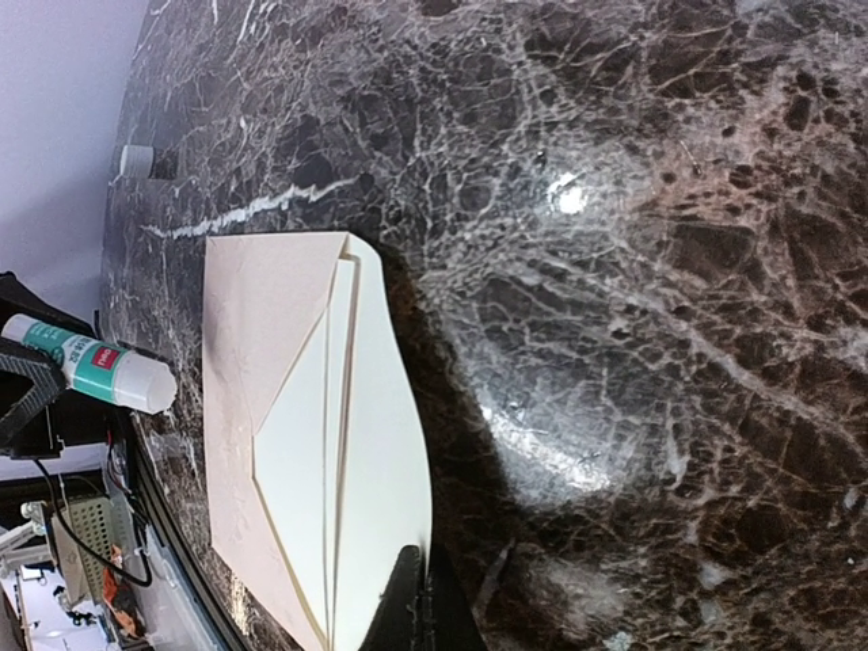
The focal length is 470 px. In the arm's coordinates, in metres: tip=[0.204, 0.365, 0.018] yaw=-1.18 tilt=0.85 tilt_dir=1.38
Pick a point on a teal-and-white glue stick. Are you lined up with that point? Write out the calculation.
Teal-and-white glue stick: pixel (110, 373)
Going straight down, the gripper lands at: (446, 550)
Gap right in the image ~ -0.126 m
Gap up in the image ~ 0.032 m
Image right, in the arm's axes = (cos(yaw), sin(yaw)) = (cos(-1.18), sin(-1.18)) = (0.381, -0.925)
Image up, in the arm's axes = (-sin(yaw), cos(yaw)) = (0.925, 0.381)
Move = gap right * image right + gap up * image up = -0.126 * (0.381, -0.925) + 0.032 * (0.925, 0.381) = (-0.018, 0.129) m
Target = tip + move = (0.204, 0.365) + (-0.018, 0.129) = (0.186, 0.494) m
Distance to move = sqrt((-0.018)**2 + 0.129**2) = 0.130 m
Lined up (within 0.02 m)? 0.130 >= 0.02, so no
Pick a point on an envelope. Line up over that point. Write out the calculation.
Envelope: pixel (318, 475)
Going straight down, the gripper lands at: (446, 550)
Gap right in the image ~ -0.052 m
Gap up in the image ~ 0.006 m
Image right, in the arm's axes = (cos(yaw), sin(yaw)) = (cos(-1.18), sin(-1.18)) = (0.381, -0.925)
Image up, in the arm's axes = (-sin(yaw), cos(yaw)) = (0.925, 0.381)
Move = gap right * image right + gap up * image up = -0.052 * (0.381, -0.925) + 0.006 * (0.925, 0.381) = (-0.014, 0.050) m
Target = tip + move = (0.204, 0.365) + (-0.014, 0.050) = (0.190, 0.415) m
Distance to move = sqrt((-0.014)**2 + 0.050**2) = 0.052 m
Lined up before the move (within 0.02 m)? 0.052 >= 0.02, so no
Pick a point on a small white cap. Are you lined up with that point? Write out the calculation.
Small white cap: pixel (137, 156)
Going straight down, the gripper lands at: (446, 550)
Gap right in the image ~ -0.279 m
Gap up in the image ~ 0.172 m
Image right, in the arm's axes = (cos(yaw), sin(yaw)) = (cos(-1.18), sin(-1.18)) = (0.381, -0.925)
Image up, in the arm's axes = (-sin(yaw), cos(yaw)) = (0.925, 0.381)
Move = gap right * image right + gap up * image up = -0.279 * (0.381, -0.925) + 0.172 * (0.925, 0.381) = (0.053, 0.324) m
Target = tip + move = (0.204, 0.365) + (0.053, 0.324) = (0.257, 0.689) m
Distance to move = sqrt(0.053**2 + 0.324**2) = 0.328 m
Lined up (within 0.02 m)? 0.328 >= 0.02, so no
